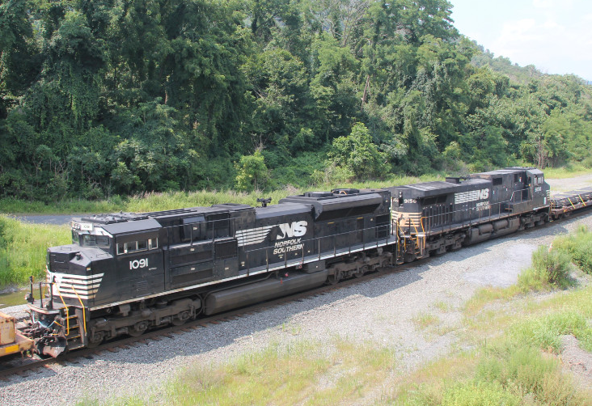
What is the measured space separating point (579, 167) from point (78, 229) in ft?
199

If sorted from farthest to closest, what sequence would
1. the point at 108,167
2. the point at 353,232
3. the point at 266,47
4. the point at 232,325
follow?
the point at 266,47
the point at 108,167
the point at 353,232
the point at 232,325

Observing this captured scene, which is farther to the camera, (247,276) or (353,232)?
(353,232)

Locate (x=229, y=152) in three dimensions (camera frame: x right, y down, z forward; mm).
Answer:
(-4475, -3381, 34343)

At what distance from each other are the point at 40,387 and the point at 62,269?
230 cm

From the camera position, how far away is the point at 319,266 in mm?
14986

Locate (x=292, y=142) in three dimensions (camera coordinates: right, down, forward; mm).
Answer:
(-302, -4513, 38761)

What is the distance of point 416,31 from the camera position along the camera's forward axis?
4739 cm

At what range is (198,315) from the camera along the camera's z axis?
12636mm

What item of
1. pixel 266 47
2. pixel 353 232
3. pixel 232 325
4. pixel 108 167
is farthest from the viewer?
pixel 266 47

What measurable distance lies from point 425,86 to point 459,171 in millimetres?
8979

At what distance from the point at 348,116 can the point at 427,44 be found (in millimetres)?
9863

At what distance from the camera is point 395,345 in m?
11.4

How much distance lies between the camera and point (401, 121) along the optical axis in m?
43.5

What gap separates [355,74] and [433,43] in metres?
6.98

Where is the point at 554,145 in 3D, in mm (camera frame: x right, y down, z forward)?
(27412, -6198, 57294)

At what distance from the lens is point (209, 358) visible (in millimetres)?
10475

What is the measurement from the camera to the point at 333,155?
1512 inches

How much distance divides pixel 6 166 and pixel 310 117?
2168 cm

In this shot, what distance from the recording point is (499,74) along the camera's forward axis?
71.2 m

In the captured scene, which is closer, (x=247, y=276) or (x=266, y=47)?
(x=247, y=276)

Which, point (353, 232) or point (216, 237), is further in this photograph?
point (353, 232)

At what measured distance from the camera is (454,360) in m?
10.2
